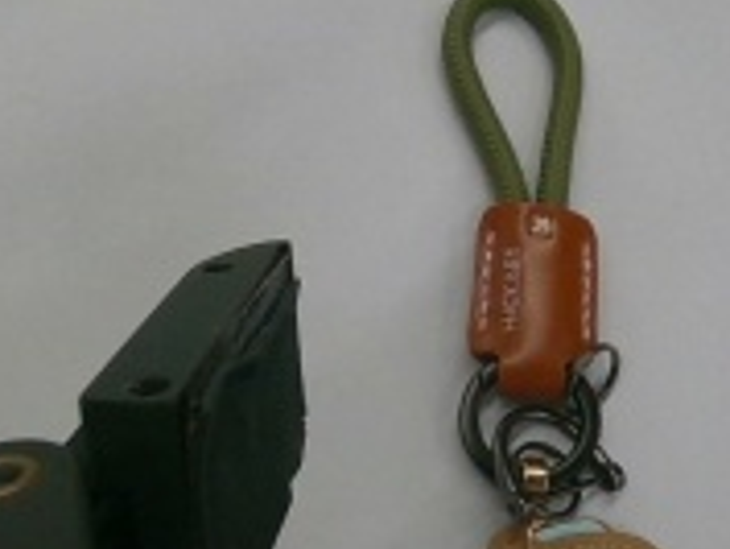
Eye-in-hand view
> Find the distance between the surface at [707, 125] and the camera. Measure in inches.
I'd say 8.2 inches.
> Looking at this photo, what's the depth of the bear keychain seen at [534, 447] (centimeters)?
About 17.0 centimeters.
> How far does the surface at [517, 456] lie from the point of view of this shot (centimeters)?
The depth is 16.9 centimeters.
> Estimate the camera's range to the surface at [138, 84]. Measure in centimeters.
I'd estimate 20.9 centimeters.
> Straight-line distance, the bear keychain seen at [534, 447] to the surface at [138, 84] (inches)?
Best guess: 4.6 inches.
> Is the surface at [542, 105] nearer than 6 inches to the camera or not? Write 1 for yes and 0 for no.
0
